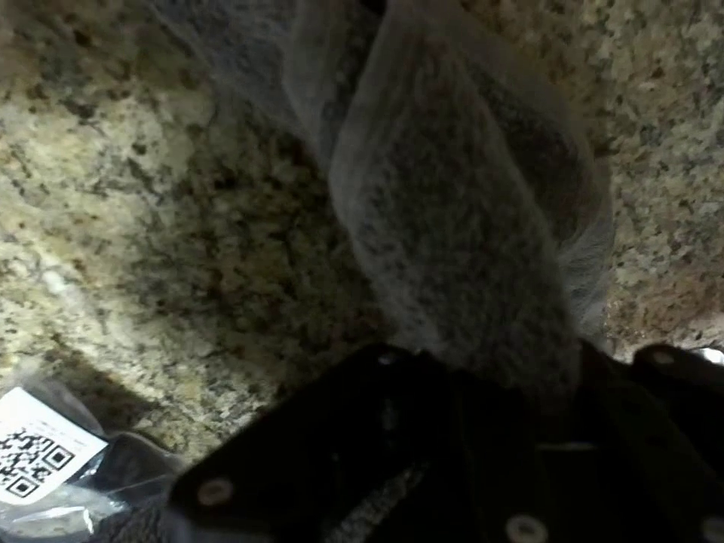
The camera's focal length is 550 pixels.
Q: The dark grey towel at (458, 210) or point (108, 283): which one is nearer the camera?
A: dark grey towel at (458, 210)
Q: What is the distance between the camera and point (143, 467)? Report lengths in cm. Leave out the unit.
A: 29.0
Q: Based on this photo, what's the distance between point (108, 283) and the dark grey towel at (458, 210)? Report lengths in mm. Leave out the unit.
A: 201
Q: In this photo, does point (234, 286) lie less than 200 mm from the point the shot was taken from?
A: nope
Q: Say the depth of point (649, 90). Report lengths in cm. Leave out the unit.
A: 25.3
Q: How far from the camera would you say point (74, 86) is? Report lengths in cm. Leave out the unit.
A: 21.2
